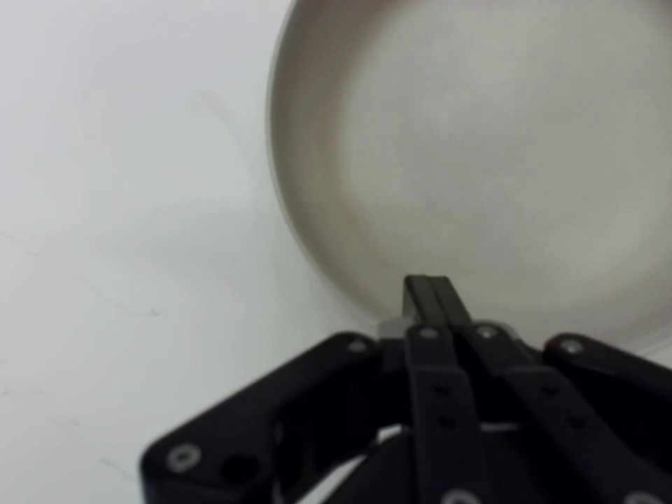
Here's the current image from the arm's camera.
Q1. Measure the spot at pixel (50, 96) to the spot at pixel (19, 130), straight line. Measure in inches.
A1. around 1.3 in

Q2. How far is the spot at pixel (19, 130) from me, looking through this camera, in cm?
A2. around 33.1 cm

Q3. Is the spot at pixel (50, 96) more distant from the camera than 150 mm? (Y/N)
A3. Y

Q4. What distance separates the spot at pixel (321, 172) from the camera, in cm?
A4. around 24.8 cm

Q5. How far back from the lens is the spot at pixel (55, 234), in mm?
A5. around 334 mm

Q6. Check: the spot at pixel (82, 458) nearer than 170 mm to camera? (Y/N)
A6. N

